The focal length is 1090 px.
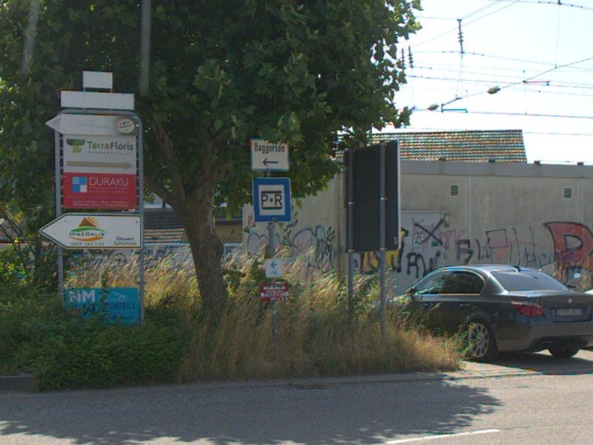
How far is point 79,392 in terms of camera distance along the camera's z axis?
41.1 ft

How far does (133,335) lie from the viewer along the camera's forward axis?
14023 mm

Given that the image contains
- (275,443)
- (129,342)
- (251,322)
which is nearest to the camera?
(275,443)

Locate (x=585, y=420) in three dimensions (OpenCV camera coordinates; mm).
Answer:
(2918, 1908, 11061)

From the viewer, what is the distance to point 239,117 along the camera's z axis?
14.1 m

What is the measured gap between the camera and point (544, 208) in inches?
991

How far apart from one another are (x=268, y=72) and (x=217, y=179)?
2.90m

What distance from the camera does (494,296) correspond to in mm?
16608

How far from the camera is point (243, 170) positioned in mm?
15528

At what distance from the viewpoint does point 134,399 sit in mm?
12065

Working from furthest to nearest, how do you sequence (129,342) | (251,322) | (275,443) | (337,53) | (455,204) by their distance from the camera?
(455,204) > (337,53) > (251,322) > (129,342) > (275,443)

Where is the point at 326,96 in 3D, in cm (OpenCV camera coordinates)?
(39, -158, 1460)

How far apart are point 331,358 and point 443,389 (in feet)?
6.32

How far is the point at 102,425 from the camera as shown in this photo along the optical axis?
34.1 feet

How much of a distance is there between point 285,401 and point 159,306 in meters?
6.57

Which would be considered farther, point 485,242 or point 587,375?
point 485,242

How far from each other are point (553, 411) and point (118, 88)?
7370 millimetres

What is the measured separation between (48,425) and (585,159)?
1811 cm

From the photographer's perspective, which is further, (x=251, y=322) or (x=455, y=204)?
(x=455, y=204)

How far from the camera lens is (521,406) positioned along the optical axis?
11.9 m

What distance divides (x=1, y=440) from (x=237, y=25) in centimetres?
719

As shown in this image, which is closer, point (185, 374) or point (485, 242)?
point (185, 374)

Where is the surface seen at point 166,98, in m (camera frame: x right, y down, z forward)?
(-1.78, -1.61, 14.98)
